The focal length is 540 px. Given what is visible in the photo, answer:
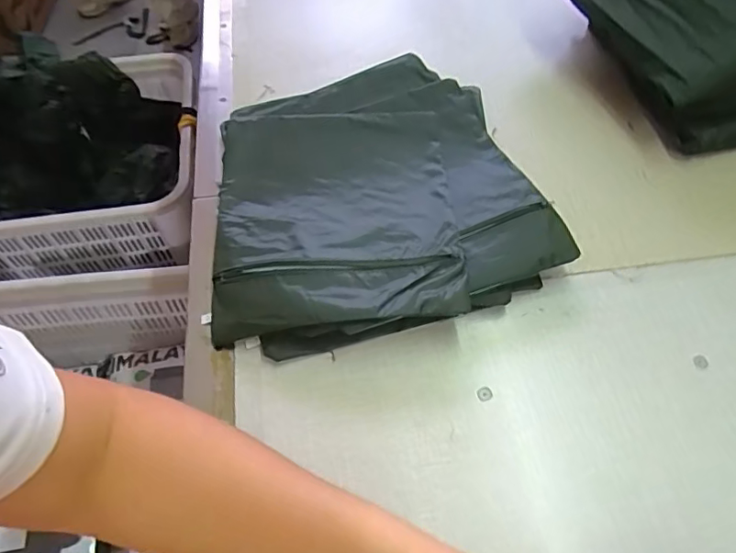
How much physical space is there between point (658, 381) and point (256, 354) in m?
0.395

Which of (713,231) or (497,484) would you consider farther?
(713,231)

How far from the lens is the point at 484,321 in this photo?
1.816 feet

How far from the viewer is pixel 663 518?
17.87 inches

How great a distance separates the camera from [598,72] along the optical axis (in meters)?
0.775

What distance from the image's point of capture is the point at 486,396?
1.672 feet

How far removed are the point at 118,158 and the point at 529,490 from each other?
4.524 ft

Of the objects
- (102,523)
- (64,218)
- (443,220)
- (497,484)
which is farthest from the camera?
(64,218)

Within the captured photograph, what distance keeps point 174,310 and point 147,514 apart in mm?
919

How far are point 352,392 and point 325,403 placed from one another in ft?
0.091

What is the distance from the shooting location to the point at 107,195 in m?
1.514

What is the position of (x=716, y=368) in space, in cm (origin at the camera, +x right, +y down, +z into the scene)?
(34.2, 9.0, 52.6)

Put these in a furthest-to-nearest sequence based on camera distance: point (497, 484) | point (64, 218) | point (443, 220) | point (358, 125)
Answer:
1. point (64, 218)
2. point (358, 125)
3. point (443, 220)
4. point (497, 484)

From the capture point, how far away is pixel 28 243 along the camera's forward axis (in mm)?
1224

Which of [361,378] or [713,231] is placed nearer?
[361,378]

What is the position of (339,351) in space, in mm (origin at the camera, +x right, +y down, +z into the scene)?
(-29, 74, 530)

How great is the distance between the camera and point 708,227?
0.624m

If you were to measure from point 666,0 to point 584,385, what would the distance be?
1.810 ft

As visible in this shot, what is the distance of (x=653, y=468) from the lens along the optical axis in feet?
1.579

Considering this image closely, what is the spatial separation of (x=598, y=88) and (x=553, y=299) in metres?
0.381

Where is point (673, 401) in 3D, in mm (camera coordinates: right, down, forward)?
(293, 120, 514)

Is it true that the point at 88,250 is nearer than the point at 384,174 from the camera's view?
No

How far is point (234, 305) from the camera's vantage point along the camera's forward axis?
21.31 inches
